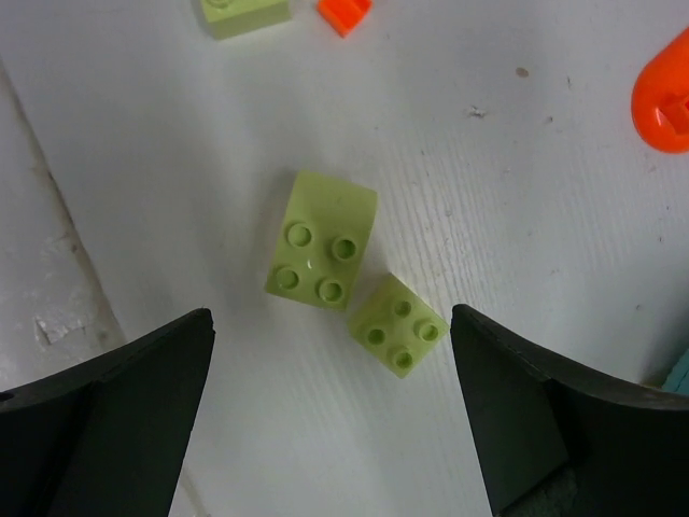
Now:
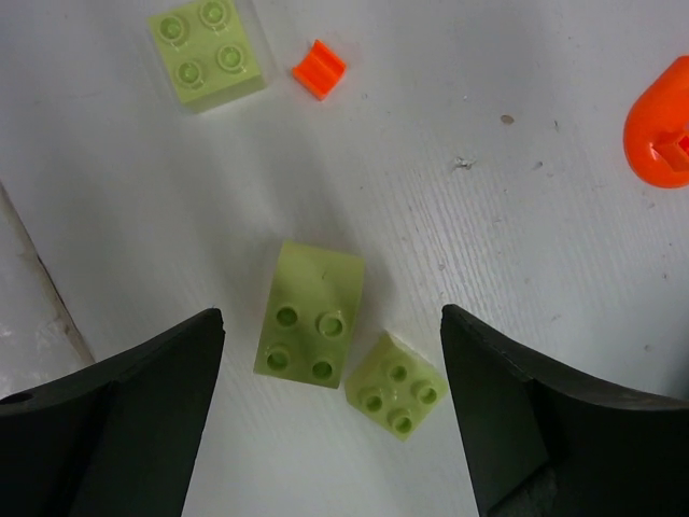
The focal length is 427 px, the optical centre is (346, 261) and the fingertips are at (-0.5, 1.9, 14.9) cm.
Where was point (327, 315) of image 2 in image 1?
[340, 237]
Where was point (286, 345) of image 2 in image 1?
[298, 265]
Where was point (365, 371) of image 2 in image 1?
[368, 307]
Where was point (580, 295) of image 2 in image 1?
[579, 252]
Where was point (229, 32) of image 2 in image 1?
out of view
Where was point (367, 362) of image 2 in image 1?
[371, 299]
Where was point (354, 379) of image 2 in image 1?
[357, 315]
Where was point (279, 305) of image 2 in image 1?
[293, 226]
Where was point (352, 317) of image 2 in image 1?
[364, 242]
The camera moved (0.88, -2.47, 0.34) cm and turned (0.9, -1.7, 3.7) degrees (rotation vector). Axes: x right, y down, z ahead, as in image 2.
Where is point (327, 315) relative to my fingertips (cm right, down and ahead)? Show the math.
Match in image 1: (340, 237)
Lens distortion: small
Without the rotation = (340, 237) rotated by (-0.9, 1.7, -3.7) degrees = (351, 244)
Shift in y = 244 - 315 = -71 px
Pixels from centre = 244 - 261 = -17 px
Depth = (focal length * move down - pixels from centre * move ahead) / shift = (427 * (-2.47) - (-17) * 0.34) / (-71) = (-1054.69 - (-5.78)) / (-71) = -1048.91 / (-71) = 14.8 cm
Right of the camera = (x - centre x) * depth / focal length = (327 - 346) * 14.8 / 427 = -0.7 cm
Down from the camera = (y - centre y) * depth / focal length = (315 - 261) * 14.8 / 427 = 1.9 cm
From the fingertips = (right, down, depth) - fingertips = (-0.7, 1.9, 14.8) - (-0.5, 1.9, 14.9) = (-0.2, 0.0, -0.1) cm
Would the fingertips close on that exact spot? yes
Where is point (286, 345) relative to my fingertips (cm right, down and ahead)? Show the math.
Match in image 1: (298, 265)
Lens distortion: small
Without the rotation = (298, 265) rotated by (-0.9, 1.7, -3.7) degrees = (311, 274)
Shift in y = 274 - 345 = -71 px
Pixels from centre = 274 - 261 = 13 px
Depth = (focal length * move down - pixels from centre * move ahead) / shift = (427 * (-2.47) - 13 * 0.34) / (-71) = (-1054.69 - 4.42) / (-71) = -1059.11 / (-71) = 14.9 cm
Right of the camera = (x - centre x) * depth / focal length = (286 - 346) * 14.9 / 427 = -2.1 cm
Down from the camera = (y - centre y) * depth / focal length = (345 - 261) * 14.9 / 427 = 2.9 cm
From the fingertips = (right, down, depth) - fingertips = (-2.1, 2.9, 14.9) - (-0.5, 1.9, 14.9) = (-1.6, 1.0, 0.0) cm
Would the fingertips close on that exact spot? yes
